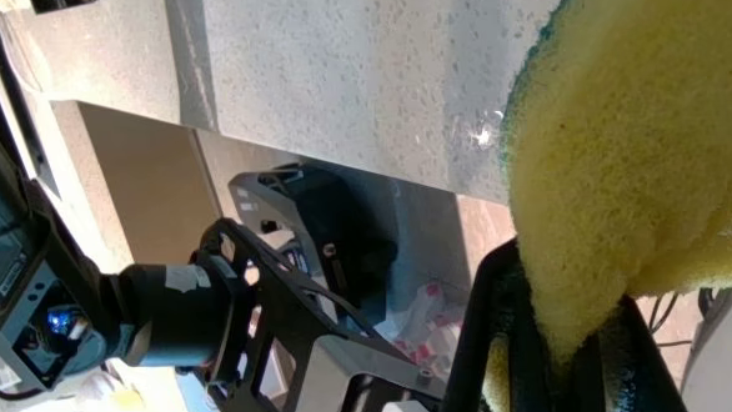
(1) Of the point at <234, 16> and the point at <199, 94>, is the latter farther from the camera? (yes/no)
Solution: yes
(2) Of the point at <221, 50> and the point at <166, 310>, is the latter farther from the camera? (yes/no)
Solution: yes
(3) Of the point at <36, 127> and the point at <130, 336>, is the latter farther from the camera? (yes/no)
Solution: no
